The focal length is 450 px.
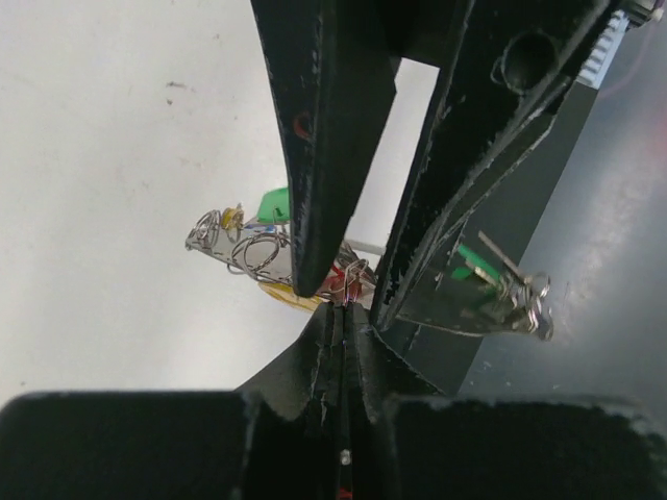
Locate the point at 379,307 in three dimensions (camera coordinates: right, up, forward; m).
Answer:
(0.013, -0.016, 0.123)

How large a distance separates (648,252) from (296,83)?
1.560 ft

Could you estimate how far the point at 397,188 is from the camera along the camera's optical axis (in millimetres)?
424

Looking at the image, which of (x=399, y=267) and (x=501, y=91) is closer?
(x=501, y=91)

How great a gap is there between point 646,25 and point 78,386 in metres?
0.645

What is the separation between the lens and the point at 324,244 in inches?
4.93

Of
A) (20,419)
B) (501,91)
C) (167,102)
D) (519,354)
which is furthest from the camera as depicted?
(519,354)

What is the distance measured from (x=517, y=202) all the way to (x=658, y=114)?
162mm

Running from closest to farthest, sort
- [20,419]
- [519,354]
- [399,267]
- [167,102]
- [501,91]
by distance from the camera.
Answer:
[20,419], [501,91], [399,267], [167,102], [519,354]

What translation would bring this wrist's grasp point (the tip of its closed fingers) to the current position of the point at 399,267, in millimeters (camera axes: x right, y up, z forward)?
(12, 16, -38)

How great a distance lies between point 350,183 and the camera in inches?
5.00

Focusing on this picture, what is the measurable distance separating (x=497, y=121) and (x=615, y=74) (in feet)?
1.438

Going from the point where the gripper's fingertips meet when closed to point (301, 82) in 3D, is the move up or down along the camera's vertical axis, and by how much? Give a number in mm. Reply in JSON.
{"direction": "up", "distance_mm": 54}

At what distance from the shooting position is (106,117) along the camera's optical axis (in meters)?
0.410

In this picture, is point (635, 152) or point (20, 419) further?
point (635, 152)

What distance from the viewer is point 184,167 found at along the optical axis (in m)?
0.418

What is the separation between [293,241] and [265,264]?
5.5cm

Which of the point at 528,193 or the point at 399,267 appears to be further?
the point at 528,193

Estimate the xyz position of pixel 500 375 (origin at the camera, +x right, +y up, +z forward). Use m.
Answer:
(0.170, -0.128, 0.451)

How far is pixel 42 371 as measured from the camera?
441 mm

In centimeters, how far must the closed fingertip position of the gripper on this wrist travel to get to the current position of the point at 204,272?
30.9

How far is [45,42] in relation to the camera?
1.314 ft

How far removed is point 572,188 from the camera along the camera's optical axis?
1.408ft

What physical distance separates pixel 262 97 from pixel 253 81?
0.050 ft

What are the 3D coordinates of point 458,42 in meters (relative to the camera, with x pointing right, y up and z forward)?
(0.021, 0.034, 0.074)

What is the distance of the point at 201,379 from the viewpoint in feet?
1.463

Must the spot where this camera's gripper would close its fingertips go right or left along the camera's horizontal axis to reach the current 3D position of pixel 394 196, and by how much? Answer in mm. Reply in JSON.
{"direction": "right", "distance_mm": 54}
